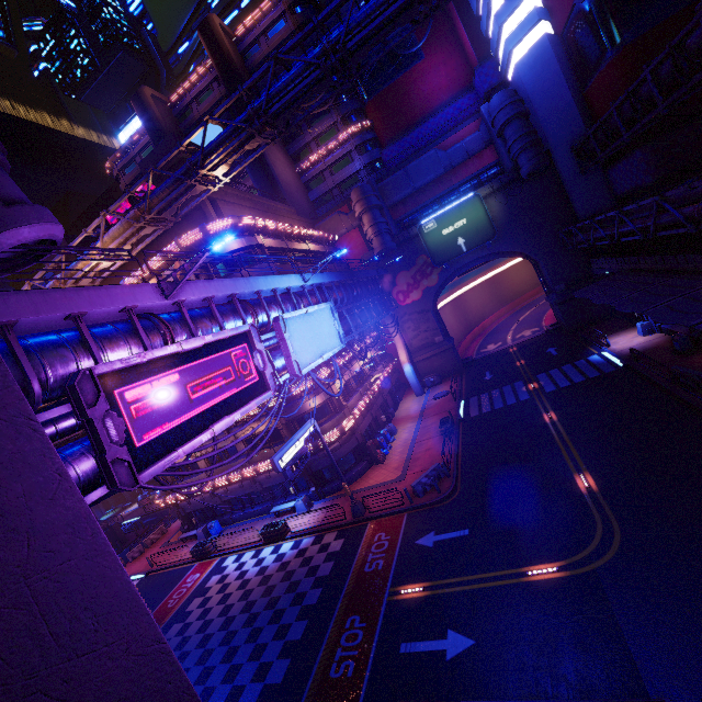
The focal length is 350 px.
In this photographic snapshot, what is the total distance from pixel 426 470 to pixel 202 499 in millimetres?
21378

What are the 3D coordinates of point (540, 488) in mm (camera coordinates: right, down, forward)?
(9762, 7102, 18109)

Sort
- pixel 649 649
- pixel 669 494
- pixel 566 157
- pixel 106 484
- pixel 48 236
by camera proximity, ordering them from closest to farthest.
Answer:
pixel 106 484
pixel 48 236
pixel 649 649
pixel 669 494
pixel 566 157

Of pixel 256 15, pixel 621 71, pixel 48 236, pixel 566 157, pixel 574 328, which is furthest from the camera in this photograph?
pixel 256 15

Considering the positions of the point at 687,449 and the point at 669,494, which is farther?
the point at 687,449

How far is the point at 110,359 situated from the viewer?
31.2ft

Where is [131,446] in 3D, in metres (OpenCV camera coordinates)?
(-5.46, 2.38, 8.71)

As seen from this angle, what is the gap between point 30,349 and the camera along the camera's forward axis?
7.98 metres

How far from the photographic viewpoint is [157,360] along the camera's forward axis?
9.96 meters

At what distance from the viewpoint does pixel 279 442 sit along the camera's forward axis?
95.8 ft

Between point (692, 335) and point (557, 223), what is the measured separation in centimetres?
1887

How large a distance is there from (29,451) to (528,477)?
20963mm

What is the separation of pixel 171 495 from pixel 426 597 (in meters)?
27.2

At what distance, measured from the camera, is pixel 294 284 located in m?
20.1

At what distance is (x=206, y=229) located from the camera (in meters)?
26.0

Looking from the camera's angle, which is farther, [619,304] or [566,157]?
[566,157]

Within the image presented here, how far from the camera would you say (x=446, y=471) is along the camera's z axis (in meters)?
22.6

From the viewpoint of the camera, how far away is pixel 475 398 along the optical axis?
34000 mm

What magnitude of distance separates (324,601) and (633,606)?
514 inches

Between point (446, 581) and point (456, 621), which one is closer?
point (456, 621)

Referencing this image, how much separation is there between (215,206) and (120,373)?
80.3ft

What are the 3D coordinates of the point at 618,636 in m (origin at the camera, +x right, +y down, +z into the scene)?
(8.03, 8.59, 10.55)

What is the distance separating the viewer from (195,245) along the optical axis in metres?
26.8
